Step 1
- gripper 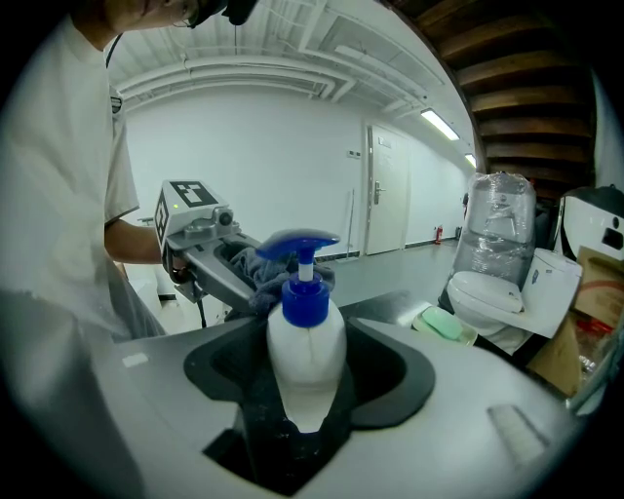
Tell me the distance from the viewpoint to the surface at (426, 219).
8.1 ft
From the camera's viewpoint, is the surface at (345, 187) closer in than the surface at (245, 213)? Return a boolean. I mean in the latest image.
False
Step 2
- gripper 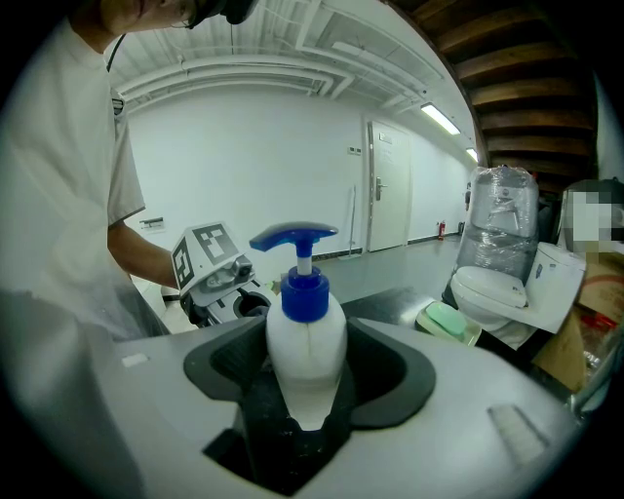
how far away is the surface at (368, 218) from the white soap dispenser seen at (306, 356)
7.1 ft
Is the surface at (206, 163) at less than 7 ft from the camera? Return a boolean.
True
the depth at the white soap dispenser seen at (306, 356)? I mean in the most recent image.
0.2 ft
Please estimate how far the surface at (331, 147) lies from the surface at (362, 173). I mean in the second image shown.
1.8 ft
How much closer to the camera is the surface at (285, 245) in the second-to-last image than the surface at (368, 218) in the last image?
6.4 ft
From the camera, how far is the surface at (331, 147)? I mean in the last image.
5.3 ft
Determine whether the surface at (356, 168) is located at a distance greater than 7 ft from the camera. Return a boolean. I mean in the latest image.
False
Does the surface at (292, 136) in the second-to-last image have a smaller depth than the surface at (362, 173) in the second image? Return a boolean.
True
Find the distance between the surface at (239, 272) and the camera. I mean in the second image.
0.6 ft
